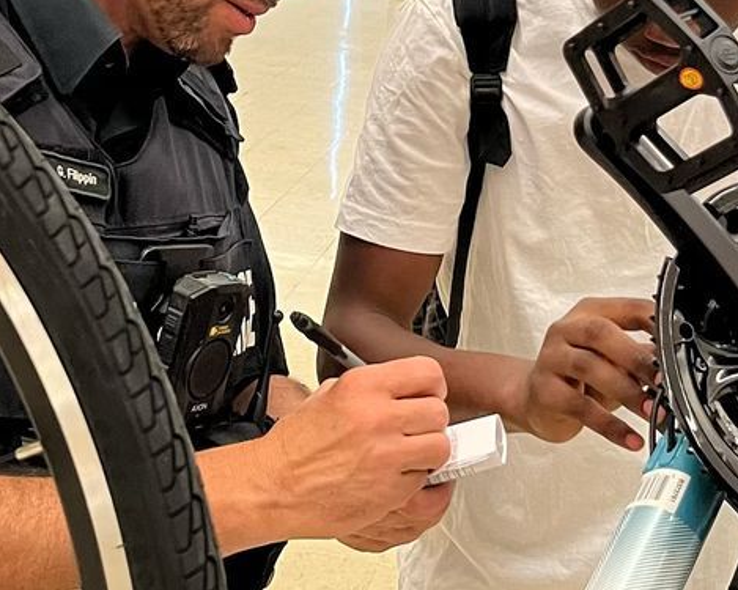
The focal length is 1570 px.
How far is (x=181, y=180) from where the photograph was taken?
1.22 meters

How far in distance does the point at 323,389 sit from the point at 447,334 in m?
0.47

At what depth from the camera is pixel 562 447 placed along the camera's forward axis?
4.69 ft

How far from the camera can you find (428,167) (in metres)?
1.37

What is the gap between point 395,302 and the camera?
1435 mm

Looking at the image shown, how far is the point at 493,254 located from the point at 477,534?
260 millimetres

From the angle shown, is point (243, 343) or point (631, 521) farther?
point (243, 343)

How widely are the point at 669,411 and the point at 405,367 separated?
19 centimetres

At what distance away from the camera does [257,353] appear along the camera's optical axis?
129 cm

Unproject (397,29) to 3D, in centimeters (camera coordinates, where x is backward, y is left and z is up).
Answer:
(-136, -2, 23)

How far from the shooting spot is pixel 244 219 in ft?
4.29

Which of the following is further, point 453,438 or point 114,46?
point 114,46

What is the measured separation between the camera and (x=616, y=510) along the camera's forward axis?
1438 mm

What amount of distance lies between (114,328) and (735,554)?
0.90 metres

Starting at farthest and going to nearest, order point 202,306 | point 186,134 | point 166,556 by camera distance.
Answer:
point 186,134 > point 202,306 > point 166,556

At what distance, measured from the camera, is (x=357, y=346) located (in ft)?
4.63

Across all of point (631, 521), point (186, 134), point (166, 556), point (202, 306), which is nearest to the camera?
point (166, 556)

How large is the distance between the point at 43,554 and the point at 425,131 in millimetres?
538

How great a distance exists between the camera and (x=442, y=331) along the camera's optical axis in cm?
151

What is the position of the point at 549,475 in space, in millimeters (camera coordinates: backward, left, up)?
(-1433, -164, -163)

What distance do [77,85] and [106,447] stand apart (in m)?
0.52

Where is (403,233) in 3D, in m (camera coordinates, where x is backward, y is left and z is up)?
(-1.39, -0.03, 0.05)

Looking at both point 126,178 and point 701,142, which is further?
point 701,142
